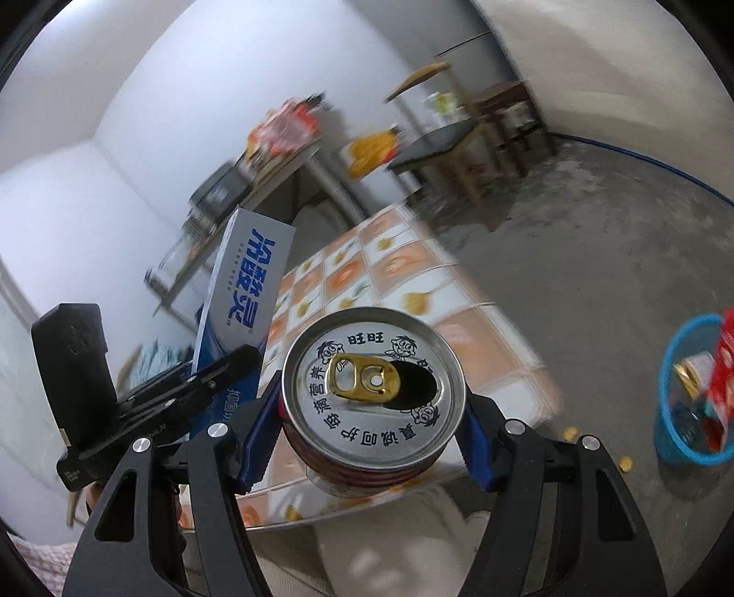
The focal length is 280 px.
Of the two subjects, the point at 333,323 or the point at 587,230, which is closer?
the point at 333,323

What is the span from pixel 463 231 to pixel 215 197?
3.644ft

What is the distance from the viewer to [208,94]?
1.62 metres

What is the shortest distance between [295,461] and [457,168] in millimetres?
1036

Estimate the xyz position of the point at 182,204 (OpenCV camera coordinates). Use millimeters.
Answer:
(-1701, -923, 2136)

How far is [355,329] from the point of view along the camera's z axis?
0.11 m

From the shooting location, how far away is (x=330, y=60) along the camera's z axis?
1593 millimetres

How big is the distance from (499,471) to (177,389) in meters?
0.16

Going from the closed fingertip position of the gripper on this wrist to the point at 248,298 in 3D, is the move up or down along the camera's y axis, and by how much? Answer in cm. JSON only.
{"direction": "up", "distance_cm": 3.9}

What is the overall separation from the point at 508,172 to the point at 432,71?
60.8cm

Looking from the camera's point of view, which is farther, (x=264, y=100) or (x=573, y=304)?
(x=264, y=100)

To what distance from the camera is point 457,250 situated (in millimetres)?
1169

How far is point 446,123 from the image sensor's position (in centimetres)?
161.5

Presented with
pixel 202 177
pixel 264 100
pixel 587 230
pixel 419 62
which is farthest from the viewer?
pixel 202 177

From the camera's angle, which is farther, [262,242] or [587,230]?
[587,230]

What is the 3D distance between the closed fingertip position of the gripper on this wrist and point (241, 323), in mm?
99

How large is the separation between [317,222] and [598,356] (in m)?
1.54

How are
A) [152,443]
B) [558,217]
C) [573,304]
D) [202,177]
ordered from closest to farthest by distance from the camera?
[152,443] → [573,304] → [558,217] → [202,177]

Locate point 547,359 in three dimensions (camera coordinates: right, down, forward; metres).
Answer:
(0.476, 0.148, 0.605)

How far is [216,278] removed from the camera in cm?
16.6

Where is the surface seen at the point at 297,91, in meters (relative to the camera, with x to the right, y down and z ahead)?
(-0.526, -1.669, 1.732)

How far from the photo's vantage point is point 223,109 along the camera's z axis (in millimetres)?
1728

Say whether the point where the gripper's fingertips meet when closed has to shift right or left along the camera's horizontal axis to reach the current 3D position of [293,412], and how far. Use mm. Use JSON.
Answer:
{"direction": "left", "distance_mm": 25}

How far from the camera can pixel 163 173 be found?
1.94 meters

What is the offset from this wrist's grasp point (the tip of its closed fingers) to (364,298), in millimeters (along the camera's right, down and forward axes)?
(0, -42, 277)

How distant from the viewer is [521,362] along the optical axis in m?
0.20

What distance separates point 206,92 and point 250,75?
0.42 meters
